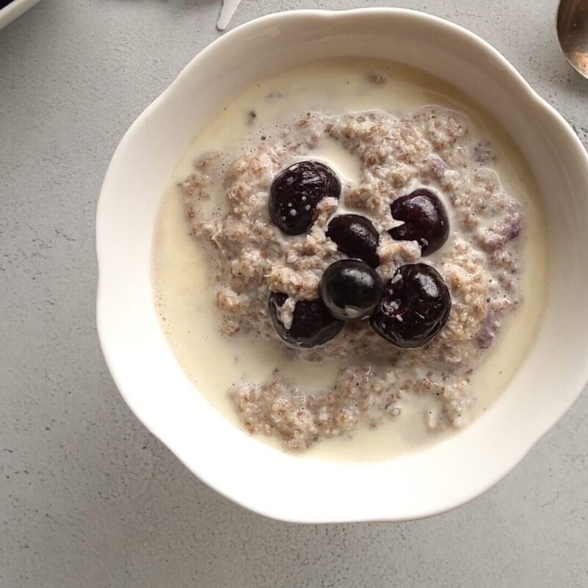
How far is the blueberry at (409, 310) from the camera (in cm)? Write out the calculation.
Edges: (431, 265), (394, 345)
True size: about 2.2 cm
Size in pixels = sqrt((431 - 394)^2 + (345 - 265)^2) = 88 px
Focal length: about 770 px
Depth = focal length * true size / size in pixels = 770 * 2.2 / 88 = 19.3 cm
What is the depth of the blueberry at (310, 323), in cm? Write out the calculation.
Edges: (268, 309), (344, 322)
True size: about 2.0 cm
Size in pixels = sqrt((344 - 268)^2 + (322 - 309)^2) = 77 px
Depth = focal length * true size / size in pixels = 770 * 2.0 / 77 = 20.0 cm
